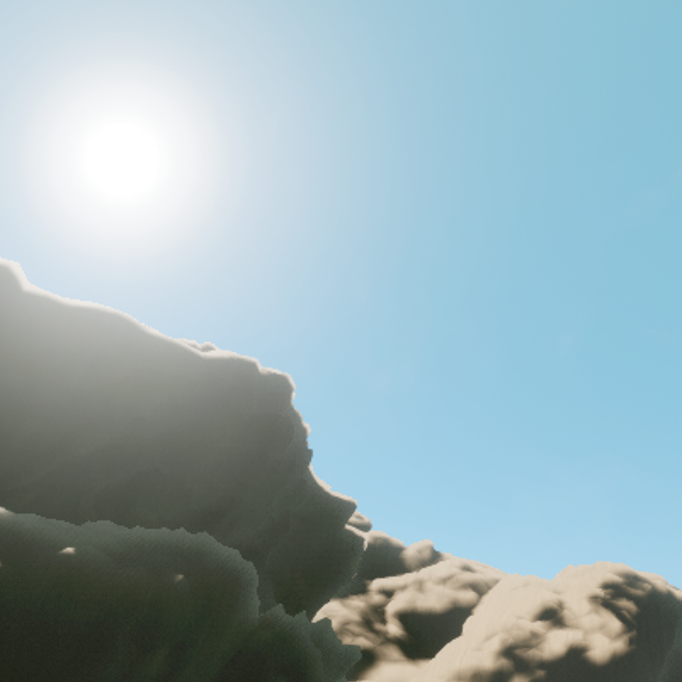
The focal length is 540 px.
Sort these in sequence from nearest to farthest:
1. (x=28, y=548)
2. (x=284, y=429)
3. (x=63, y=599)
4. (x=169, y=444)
1. (x=63, y=599)
2. (x=28, y=548)
3. (x=169, y=444)
4. (x=284, y=429)

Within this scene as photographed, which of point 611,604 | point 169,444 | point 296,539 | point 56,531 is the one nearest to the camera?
point 56,531

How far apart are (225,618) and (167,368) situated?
79.4 feet

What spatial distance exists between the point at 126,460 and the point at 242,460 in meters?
8.66

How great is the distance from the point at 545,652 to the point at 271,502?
50072mm

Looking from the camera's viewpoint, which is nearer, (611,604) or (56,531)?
(56,531)

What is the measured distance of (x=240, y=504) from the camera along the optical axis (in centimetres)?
3745

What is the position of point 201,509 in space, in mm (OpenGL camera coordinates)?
(-9077, -11312, -35047)

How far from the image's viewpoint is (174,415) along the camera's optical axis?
33.8 meters

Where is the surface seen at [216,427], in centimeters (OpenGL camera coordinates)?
(-810, -602, -3578)

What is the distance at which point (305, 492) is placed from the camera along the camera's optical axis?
45.7m

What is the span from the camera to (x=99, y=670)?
1203 cm

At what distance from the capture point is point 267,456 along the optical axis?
39.0m

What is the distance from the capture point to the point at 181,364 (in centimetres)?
3815

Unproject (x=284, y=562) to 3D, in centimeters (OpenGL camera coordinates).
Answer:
(-479, -1941, -4533)

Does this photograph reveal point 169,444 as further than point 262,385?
No

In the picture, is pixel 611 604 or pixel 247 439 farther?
pixel 611 604

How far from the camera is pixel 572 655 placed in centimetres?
6523

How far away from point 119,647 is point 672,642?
86.8m

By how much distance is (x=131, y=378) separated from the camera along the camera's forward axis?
3353cm

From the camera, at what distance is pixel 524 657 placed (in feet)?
218

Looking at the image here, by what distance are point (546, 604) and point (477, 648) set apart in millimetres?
12492

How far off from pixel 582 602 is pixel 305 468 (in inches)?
2077
